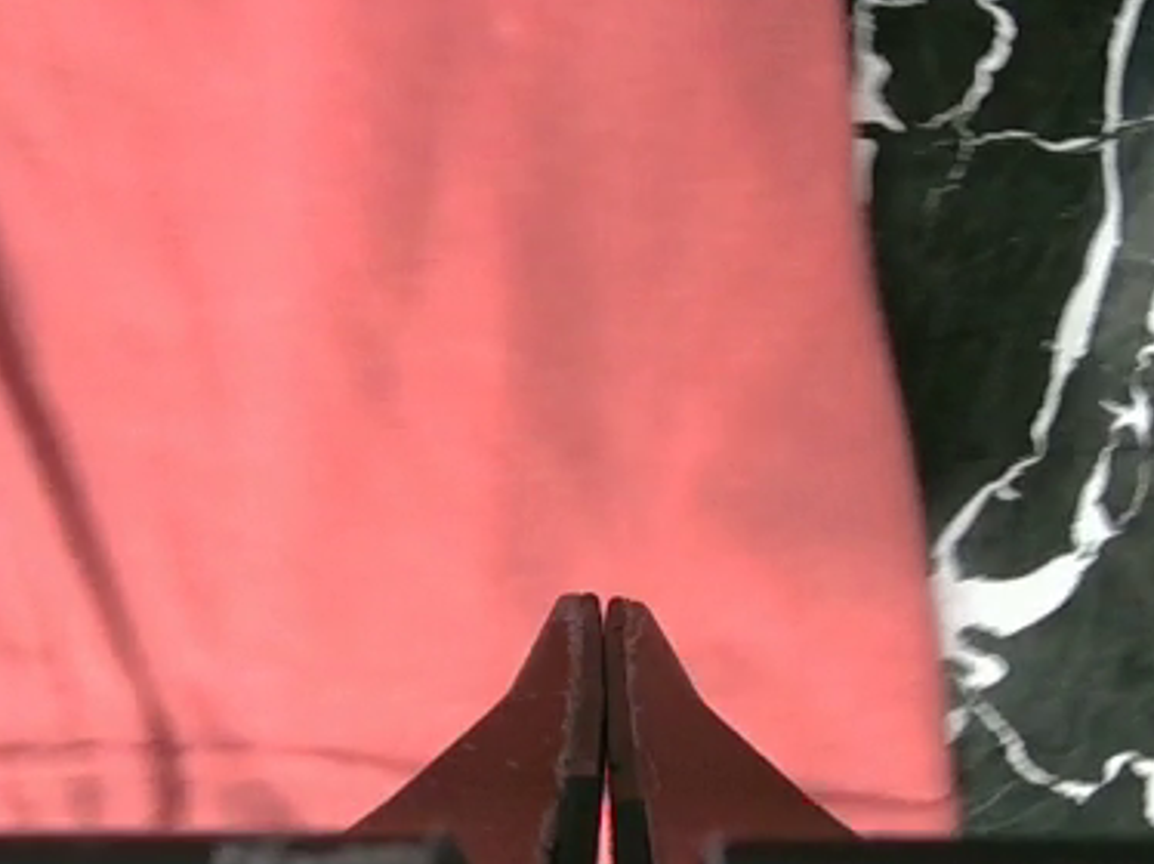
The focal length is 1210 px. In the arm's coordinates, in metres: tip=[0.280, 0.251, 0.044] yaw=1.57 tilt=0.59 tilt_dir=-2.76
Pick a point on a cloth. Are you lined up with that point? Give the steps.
Cloth: pixel (239, 220)
Spot straight below the gripper: (656, 538)
Gap right in the picture ≈ -0.059 m
Gap up in the picture ≈ 0.045 m
Picture right, in the arm's axes = (cos(yaw), sin(yaw)) = (cos(1.57), sin(1.57)) = (0.001, 1.000)
Picture up, in the arm's axes = (-sin(yaw), cos(yaw)) = (-1.000, 0.001)
Move = gap right × picture right + gap up × picture up = -0.059 × (0.001, 1.000) + 0.045 × (-1.000, 0.001) = (-0.045, -0.059) m
Goal = tip + move = (0.280, 0.251) + (-0.045, -0.059) = (0.235, 0.192) m
Distance to move = √((-0.045)² + (-0.059)²) = 0.074 m
Lined up (within 0.02 m)? 0.074 ≥ 0.02, so no
